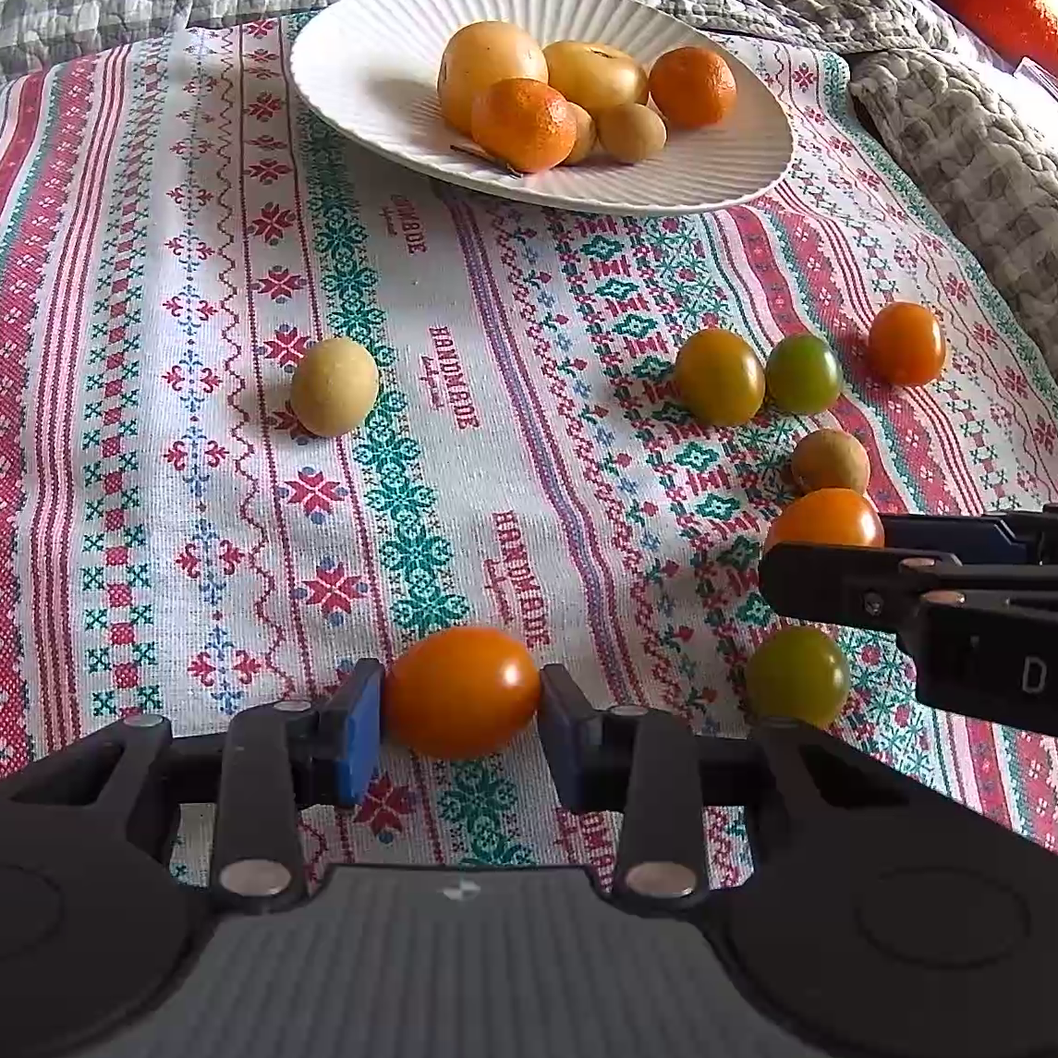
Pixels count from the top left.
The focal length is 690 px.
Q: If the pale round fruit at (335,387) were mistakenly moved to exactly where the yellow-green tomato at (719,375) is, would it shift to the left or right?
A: right
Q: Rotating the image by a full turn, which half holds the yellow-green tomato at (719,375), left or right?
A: right
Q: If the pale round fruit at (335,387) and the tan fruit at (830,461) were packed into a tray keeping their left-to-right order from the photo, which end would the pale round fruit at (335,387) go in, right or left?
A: left
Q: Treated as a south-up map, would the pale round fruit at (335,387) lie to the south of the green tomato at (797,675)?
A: yes
